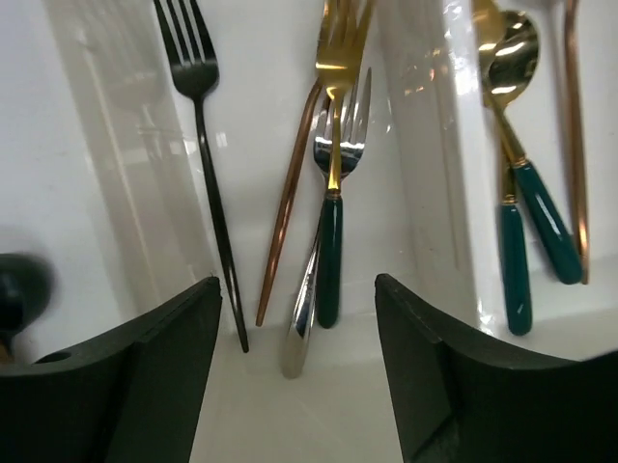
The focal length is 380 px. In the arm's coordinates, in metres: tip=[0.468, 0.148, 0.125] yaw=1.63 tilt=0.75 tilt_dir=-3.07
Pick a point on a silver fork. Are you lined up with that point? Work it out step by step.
Silver fork: pixel (357, 111)
Spot straight below the gripper: (304, 249)
Offset right in the image: about 0.031 m
Offset up in the image: about 0.080 m
Image right, in the arm's axes = (cos(yaw), sin(yaw)) = (cos(1.63), sin(1.63)) = (-0.059, 0.998)
Image up, in the arm's axes = (-sin(yaw), cos(yaw)) = (-0.998, -0.059)
Move = offset right * image right + offset up * image up = 0.031 * (-0.059, 0.998) + 0.080 * (-0.998, -0.059) = (-0.082, 0.026) m
Goal = tip + move = (0.468, 0.148) + (-0.082, 0.026) = (0.386, 0.174) m
Distance to move = sqrt((-0.082)^2 + 0.026^2) = 0.086 m
Lined up (within 0.02 m)? 0.086 >= 0.02, so no
